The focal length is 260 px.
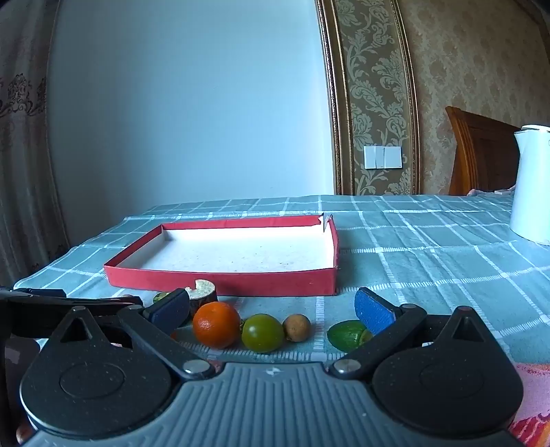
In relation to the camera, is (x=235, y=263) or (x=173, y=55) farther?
(x=173, y=55)

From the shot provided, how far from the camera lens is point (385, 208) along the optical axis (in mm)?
580

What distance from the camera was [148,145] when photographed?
0.901 metres

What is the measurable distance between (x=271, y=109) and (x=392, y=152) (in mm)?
509

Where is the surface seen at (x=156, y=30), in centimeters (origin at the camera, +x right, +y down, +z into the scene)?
(-48.8, -83.9, 75.5)

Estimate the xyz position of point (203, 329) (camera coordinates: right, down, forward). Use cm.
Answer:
(-5.9, 8.5, 20.2)

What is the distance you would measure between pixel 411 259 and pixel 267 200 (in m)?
0.487

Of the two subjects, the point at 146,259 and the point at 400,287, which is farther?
the point at 146,259

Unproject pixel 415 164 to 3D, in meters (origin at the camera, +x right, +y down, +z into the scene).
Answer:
(0.608, -0.276, 0.951)

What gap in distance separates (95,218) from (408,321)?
3.973 feet

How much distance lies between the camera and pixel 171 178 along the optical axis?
95.0 centimetres

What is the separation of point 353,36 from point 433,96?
0.481 meters

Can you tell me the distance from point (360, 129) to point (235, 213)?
0.595 m

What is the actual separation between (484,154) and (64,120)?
1.986m

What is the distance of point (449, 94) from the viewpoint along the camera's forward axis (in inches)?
36.23

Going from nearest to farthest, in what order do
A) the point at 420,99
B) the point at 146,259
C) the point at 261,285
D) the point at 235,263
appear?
1. the point at 261,285
2. the point at 235,263
3. the point at 146,259
4. the point at 420,99

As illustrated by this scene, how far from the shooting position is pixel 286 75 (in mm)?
870

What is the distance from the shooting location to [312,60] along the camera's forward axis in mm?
855

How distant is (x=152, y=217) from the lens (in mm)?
694

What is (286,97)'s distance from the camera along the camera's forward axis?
89.8 cm

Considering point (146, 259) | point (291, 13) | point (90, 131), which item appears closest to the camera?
point (146, 259)

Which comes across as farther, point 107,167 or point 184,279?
point 107,167

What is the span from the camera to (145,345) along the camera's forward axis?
0.207 feet
